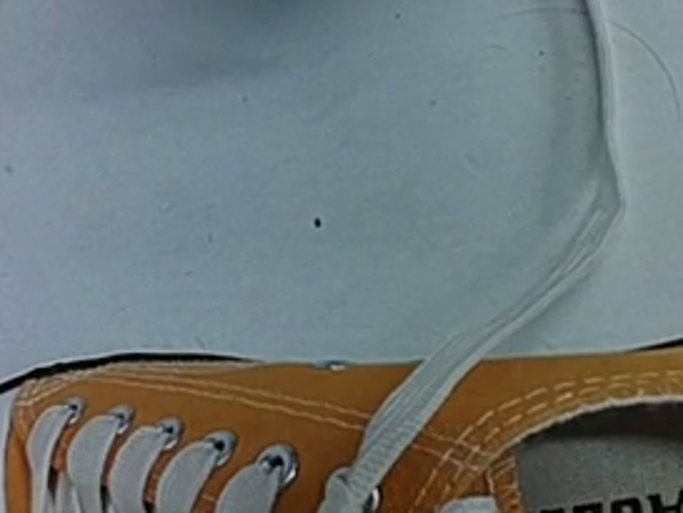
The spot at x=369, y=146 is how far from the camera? 220 millimetres
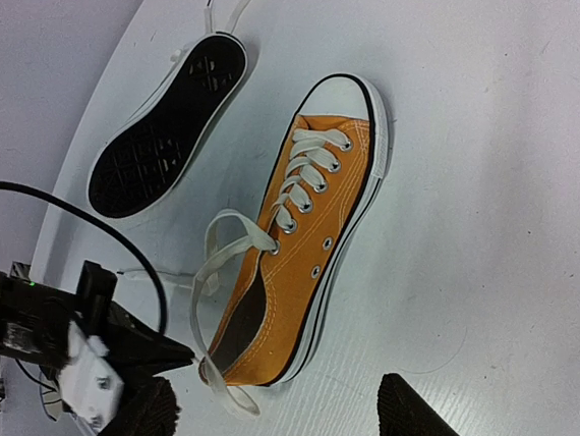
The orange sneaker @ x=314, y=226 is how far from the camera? 219 millimetres
